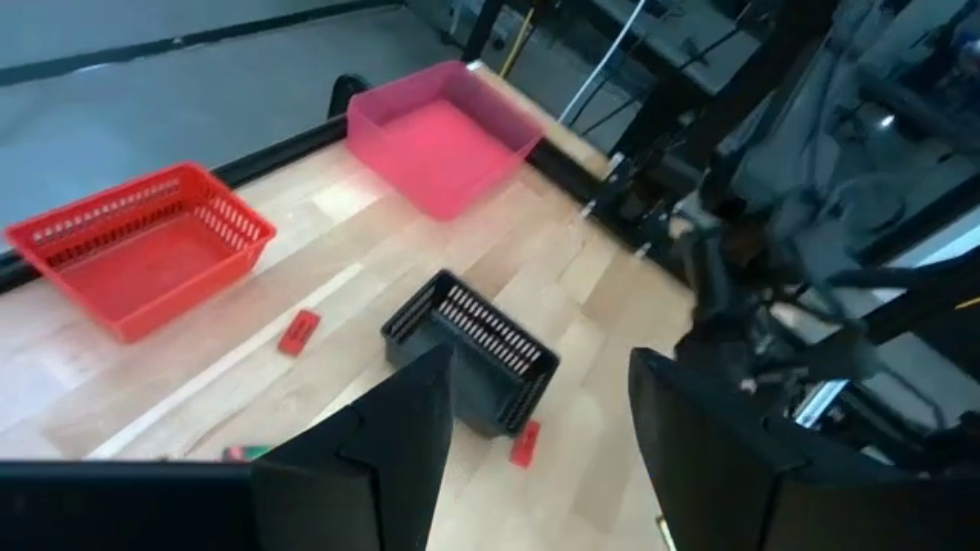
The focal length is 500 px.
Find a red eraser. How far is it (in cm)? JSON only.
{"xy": [294, 339], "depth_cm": 45.8}
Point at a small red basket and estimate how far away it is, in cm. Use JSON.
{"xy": [141, 250], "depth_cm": 44.6}
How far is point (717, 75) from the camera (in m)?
1.02
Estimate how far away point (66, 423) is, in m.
0.35
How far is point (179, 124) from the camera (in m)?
1.73
